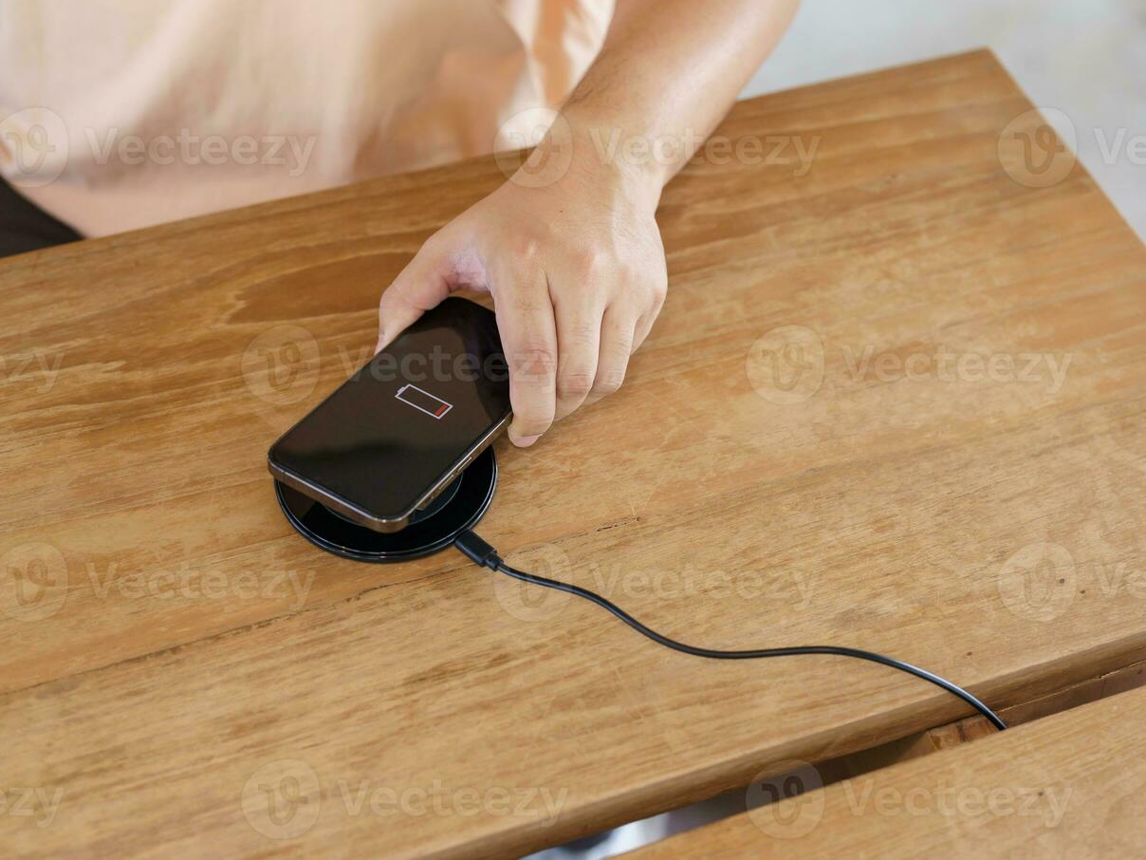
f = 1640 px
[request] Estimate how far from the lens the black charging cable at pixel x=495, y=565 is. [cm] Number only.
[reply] 73.6
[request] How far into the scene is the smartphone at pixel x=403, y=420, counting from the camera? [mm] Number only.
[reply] 766
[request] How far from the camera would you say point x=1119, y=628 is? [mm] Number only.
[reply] 728
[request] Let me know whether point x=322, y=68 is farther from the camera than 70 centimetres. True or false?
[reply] true
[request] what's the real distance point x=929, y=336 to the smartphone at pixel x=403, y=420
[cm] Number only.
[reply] 27.5
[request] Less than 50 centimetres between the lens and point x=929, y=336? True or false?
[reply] false
